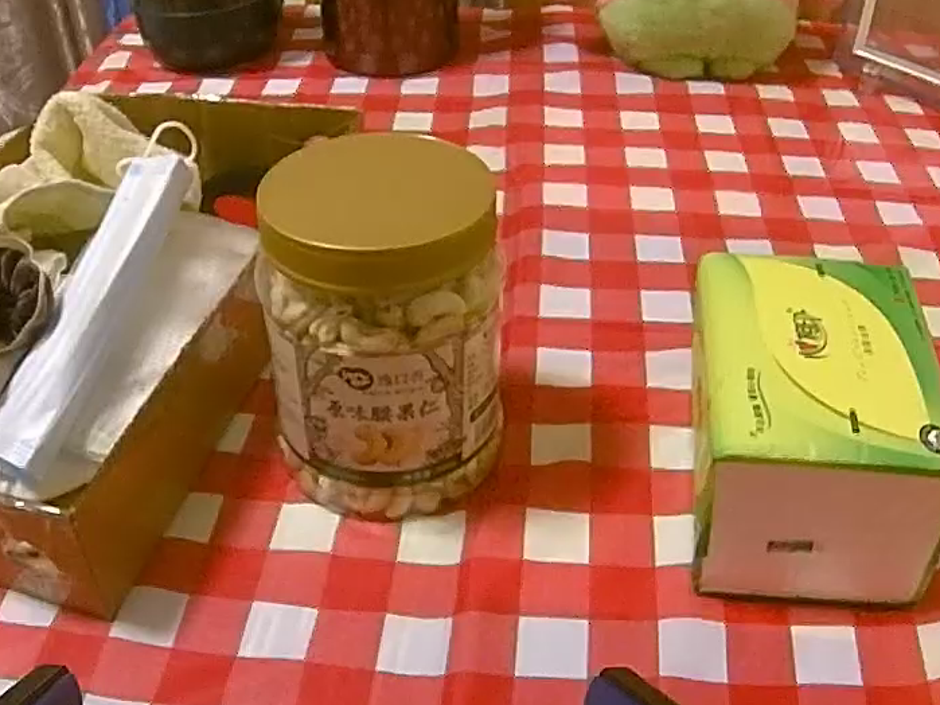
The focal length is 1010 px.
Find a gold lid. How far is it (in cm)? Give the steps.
Location: (377, 203)
Edge pixels: (257, 213), (495, 213)
Span in pixels = 495 - 257 = 238 px
Actual span ≈ 8.8 cm
Distance = focal length · actual span / span in pixels = 1010 · 8.8 / 238 = 37.3 cm
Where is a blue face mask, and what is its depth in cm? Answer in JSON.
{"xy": [102, 320], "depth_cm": 45.4}
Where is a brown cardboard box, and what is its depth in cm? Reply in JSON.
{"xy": [69, 549], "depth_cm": 37.2}
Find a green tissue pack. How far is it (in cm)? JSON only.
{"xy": [822, 428], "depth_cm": 31.7}
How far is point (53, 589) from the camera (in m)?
0.401
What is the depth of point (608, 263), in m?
0.541
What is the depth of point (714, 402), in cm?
34.4
